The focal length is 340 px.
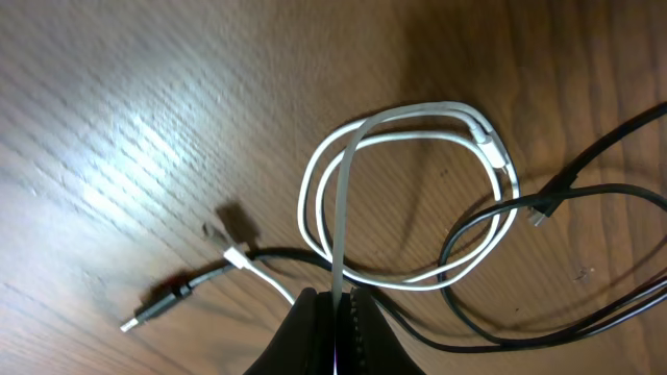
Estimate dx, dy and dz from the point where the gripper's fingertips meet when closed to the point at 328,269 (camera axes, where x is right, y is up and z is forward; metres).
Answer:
(-0.003, -0.012, 0.094)

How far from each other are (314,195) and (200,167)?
54 mm

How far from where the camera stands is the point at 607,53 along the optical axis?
0.461 ft

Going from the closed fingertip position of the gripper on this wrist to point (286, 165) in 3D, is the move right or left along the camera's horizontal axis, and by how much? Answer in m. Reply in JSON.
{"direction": "left", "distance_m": 0.022}

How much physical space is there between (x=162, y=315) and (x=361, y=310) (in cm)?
17.4

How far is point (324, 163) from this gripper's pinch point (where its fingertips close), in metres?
0.076

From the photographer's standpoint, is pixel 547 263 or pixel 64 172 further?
pixel 547 263

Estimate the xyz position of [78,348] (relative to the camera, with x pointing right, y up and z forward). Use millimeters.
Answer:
(-164, -102, 213)

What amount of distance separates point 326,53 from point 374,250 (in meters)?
0.108

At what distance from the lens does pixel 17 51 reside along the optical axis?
0.396ft

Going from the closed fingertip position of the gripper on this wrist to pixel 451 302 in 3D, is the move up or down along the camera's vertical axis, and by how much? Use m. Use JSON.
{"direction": "down", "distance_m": 0.040}

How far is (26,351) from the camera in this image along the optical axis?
210 mm

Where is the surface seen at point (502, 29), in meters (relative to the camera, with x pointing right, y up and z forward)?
(0.065, 0.062, 0.132)

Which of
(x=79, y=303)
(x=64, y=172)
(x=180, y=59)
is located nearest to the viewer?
(x=180, y=59)

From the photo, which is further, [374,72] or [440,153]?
[440,153]

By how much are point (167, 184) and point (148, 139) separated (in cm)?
2.3

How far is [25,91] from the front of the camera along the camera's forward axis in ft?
0.420

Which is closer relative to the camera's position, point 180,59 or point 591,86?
point 180,59

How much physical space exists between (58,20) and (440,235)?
0.190 metres

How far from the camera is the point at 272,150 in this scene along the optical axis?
0.151 meters

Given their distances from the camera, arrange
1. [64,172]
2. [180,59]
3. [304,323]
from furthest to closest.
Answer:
[64,172], [180,59], [304,323]

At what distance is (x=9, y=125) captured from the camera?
0.134 metres

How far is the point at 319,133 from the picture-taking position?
5.85 inches

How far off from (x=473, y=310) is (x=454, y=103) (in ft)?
0.498

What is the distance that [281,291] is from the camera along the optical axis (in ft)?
0.641

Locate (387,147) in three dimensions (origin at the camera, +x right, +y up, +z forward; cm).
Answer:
(2.3, 1.9, 15.5)

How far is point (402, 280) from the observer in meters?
0.205
